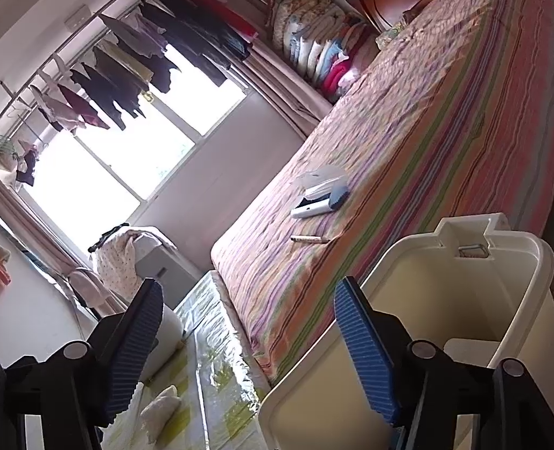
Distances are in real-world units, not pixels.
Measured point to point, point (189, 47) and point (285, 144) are 1.24 metres apart.
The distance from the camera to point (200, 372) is 0.47 metres.
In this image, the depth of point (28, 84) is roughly 1.75 metres.
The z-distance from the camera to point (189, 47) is 2.30 metres.
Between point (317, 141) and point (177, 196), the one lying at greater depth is point (177, 196).
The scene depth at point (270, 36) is 2.75 metres.
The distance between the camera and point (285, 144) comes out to 3.02 metres.
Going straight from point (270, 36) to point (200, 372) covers 3.03 metres.
